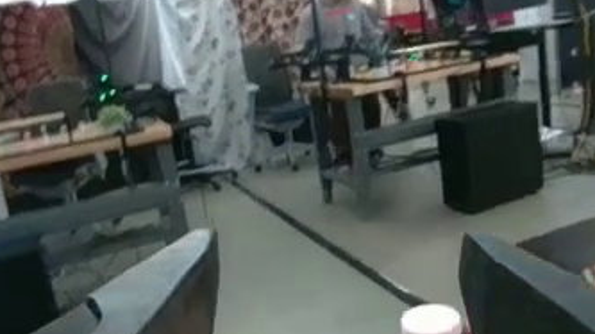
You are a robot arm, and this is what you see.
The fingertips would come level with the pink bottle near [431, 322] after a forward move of five inches.
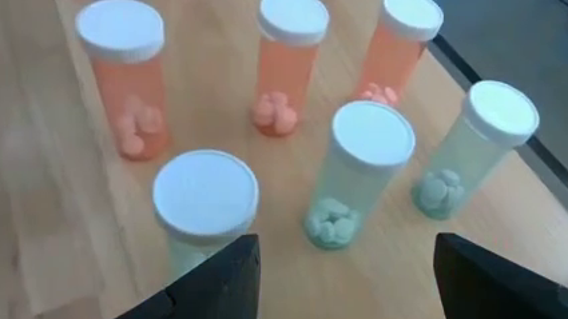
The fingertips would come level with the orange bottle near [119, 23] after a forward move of two inches.
